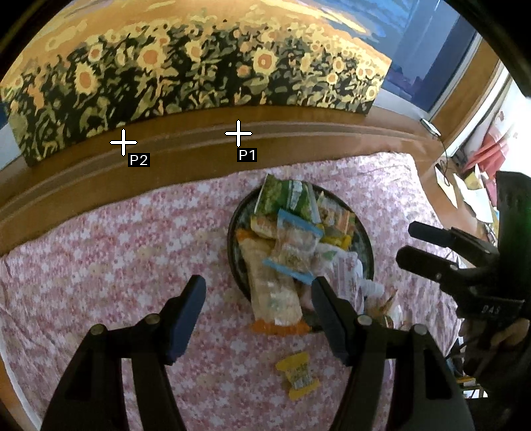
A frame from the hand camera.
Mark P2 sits 14 cm from the camera.
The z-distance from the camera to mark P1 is 18 cm.
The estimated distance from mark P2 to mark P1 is 11 cm.
